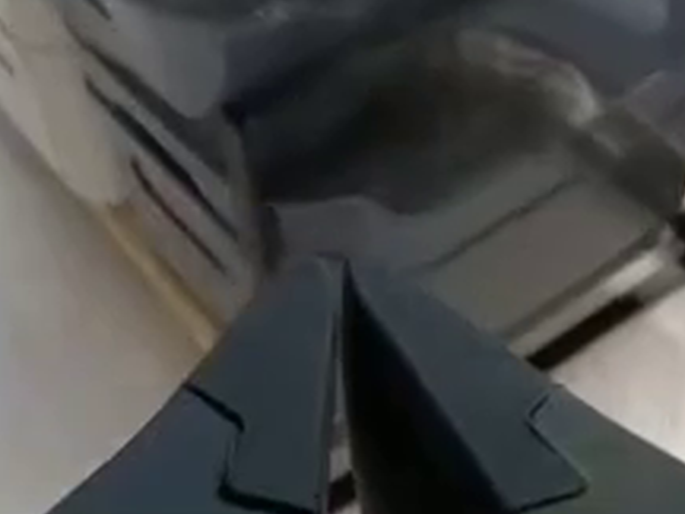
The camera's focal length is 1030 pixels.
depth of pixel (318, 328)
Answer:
About 8.9 cm
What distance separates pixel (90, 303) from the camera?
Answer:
About 37.3 cm
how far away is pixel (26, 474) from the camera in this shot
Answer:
About 33.1 cm
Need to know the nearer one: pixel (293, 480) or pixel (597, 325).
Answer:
Pixel (293, 480)
